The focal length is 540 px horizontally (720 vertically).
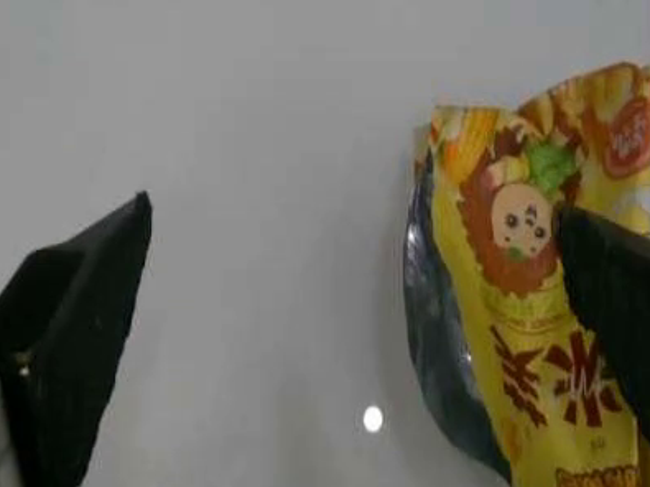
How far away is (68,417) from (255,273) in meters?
0.104

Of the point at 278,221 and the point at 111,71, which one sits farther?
the point at 111,71

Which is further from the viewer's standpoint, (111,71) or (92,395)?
(111,71)

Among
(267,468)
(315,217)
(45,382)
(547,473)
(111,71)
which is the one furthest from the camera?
(111,71)

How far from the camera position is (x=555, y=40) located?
0.212m

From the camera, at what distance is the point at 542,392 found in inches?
5.25

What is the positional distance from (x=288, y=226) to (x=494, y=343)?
3.14 inches

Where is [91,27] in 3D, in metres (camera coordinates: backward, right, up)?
(-0.250, -0.115, 0.080)

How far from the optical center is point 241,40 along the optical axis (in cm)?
23.3

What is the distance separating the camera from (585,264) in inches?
4.59

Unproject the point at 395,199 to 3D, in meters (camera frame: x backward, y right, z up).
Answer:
(-0.191, 0.025, 0.012)

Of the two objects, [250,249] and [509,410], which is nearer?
[509,410]

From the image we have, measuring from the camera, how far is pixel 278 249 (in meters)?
0.189

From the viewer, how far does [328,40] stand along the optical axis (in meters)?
0.226

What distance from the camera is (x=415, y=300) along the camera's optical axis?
16.6cm

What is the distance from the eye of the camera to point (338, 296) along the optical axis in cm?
17.9

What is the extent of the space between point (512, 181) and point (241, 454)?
10.1 cm

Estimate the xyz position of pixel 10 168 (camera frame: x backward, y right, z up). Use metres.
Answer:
(-0.219, -0.136, 0.024)

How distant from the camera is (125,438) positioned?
0.168m

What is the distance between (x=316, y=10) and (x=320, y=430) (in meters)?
0.141

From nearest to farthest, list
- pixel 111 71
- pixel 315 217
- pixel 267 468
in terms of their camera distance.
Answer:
1. pixel 267 468
2. pixel 315 217
3. pixel 111 71
